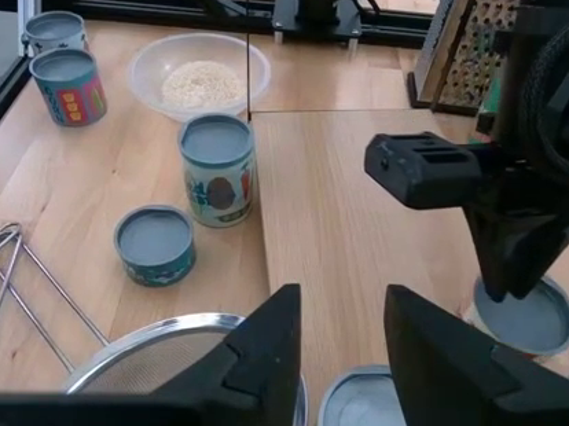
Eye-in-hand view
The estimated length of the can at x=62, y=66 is 8 cm.
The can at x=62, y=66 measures 6 cm across.
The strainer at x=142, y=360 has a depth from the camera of 32 cm.
